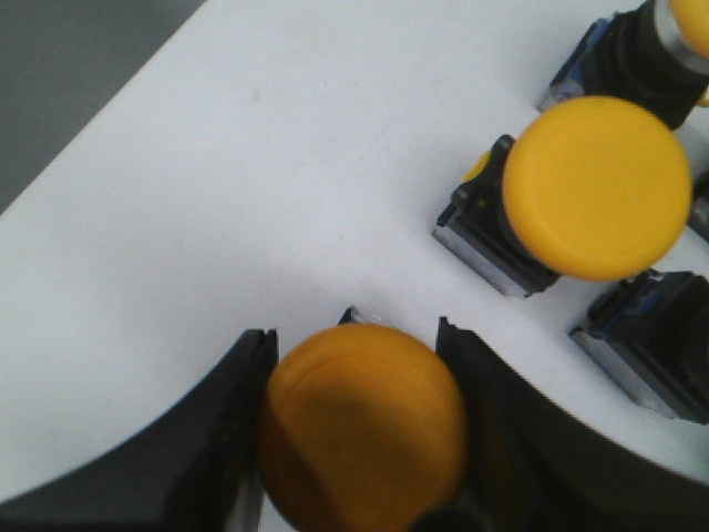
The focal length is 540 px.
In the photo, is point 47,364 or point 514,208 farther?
point 47,364

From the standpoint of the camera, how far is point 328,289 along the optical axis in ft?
0.596

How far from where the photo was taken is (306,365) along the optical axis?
0.329 feet

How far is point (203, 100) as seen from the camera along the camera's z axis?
0.613 feet

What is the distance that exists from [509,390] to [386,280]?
0.092 metres

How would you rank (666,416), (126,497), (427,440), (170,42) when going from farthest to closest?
1. (170,42)
2. (666,416)
3. (427,440)
4. (126,497)

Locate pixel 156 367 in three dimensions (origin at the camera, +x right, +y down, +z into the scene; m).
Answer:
(-0.064, 0.040, 0.176)

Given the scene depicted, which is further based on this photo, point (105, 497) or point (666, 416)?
point (666, 416)

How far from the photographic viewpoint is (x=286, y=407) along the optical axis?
0.098 metres

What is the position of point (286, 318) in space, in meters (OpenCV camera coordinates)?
(-0.023, 0.026, 0.180)

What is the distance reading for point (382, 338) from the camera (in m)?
0.102

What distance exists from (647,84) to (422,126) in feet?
0.228

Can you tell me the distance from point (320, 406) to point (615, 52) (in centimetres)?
12.5

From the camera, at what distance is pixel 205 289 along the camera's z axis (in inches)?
7.07

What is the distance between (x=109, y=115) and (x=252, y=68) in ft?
0.166

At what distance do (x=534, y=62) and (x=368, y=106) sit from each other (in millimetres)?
61

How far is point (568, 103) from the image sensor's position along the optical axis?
0.377ft

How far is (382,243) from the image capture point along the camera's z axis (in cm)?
18.4

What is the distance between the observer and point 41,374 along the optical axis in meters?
0.174

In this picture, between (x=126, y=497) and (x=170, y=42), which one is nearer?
(x=126, y=497)

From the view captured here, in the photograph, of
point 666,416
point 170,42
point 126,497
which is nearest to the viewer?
point 126,497

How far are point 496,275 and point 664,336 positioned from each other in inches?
1.83

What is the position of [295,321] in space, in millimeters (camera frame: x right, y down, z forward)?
(-20, 27, 180)
